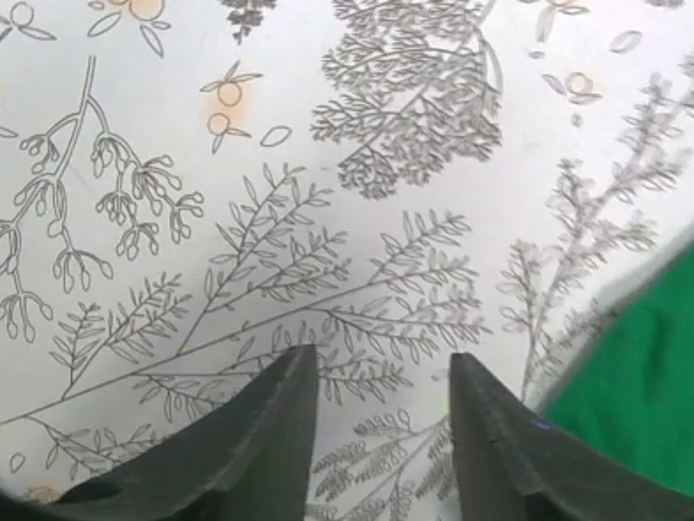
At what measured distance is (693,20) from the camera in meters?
0.182

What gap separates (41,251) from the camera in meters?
0.212

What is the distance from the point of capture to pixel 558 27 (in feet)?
0.611

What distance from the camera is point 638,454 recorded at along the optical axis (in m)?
0.196

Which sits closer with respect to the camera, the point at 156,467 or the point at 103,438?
the point at 156,467

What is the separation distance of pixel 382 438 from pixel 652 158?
113 millimetres

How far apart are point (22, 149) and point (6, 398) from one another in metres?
0.078

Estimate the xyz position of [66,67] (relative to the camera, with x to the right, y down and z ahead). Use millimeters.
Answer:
(-80, -55, 204)

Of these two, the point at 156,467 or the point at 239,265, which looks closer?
the point at 156,467

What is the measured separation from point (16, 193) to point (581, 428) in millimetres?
180

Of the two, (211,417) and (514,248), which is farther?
(514,248)

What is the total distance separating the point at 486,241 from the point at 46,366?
13.9 centimetres

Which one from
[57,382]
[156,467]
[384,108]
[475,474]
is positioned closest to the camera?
[156,467]

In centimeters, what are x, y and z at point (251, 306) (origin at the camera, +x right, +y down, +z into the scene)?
(-2.8, 1.4, 20.7)

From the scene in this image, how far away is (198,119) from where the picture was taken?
7.93 inches

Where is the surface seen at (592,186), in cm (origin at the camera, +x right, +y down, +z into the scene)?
(6.9, -2.1, 19.1)

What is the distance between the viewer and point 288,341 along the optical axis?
0.208m

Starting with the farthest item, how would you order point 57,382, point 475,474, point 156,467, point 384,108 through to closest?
point 57,382, point 384,108, point 475,474, point 156,467

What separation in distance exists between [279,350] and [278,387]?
92 mm

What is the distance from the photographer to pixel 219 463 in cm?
8.6

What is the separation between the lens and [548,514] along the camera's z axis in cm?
6.4

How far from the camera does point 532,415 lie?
0.335ft

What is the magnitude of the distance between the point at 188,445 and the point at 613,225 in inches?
5.62
